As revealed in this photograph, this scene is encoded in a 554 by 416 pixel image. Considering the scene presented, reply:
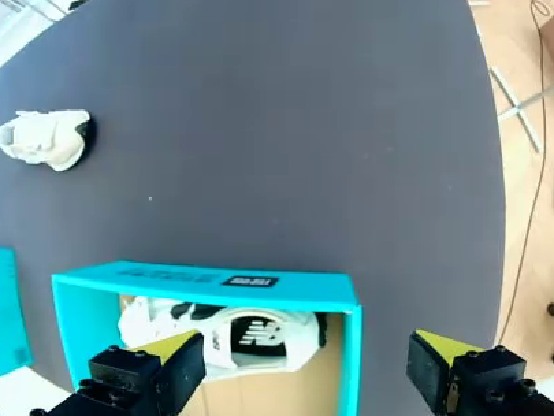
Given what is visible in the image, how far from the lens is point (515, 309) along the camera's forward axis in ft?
3.019

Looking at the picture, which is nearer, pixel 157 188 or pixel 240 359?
pixel 240 359

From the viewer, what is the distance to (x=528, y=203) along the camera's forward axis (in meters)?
0.926

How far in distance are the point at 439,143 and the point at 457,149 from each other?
0.028 metres

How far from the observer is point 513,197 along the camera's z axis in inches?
37.10

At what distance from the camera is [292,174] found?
1.232 feet

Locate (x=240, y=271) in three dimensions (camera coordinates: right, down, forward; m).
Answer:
(-0.049, 0.082, 0.367)

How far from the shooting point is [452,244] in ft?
1.090

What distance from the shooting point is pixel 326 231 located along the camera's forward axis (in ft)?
1.194

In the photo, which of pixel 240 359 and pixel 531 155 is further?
pixel 531 155

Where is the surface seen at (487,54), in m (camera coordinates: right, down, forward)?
(0.975, -0.770, 0.969)

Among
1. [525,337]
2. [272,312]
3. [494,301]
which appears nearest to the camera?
[272,312]

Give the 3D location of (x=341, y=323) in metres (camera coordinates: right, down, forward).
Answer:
(0.083, 0.152, 0.353)

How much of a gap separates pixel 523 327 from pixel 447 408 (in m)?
1.466

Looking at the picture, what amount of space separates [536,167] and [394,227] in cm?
119.6

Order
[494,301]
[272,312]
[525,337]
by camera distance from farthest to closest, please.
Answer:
[525,337] > [494,301] > [272,312]

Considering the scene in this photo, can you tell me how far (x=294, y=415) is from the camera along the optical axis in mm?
353

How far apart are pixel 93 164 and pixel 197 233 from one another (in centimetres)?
25.2

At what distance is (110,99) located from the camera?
17.48 inches

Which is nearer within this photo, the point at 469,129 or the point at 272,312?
the point at 272,312

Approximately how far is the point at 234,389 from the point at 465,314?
0.357 m

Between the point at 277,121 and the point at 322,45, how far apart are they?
137mm

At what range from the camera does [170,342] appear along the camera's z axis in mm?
90
